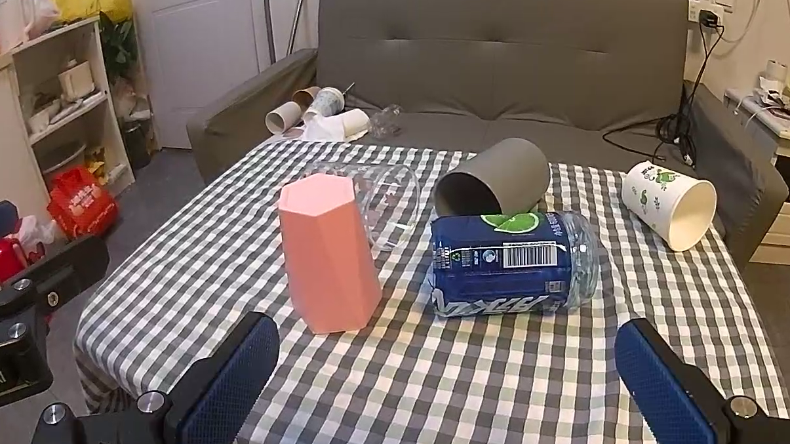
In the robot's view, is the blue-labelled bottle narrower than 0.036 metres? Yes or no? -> no
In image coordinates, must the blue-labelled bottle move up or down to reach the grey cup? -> up
